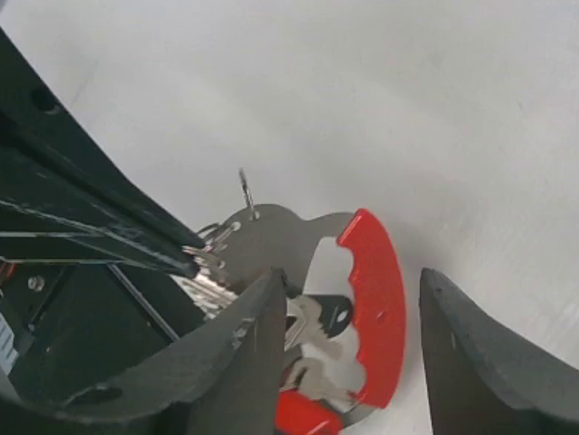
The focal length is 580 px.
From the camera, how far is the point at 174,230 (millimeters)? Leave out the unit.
228
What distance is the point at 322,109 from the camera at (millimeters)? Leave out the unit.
398
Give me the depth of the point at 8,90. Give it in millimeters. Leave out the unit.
178
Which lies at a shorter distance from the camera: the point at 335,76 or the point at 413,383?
point at 413,383
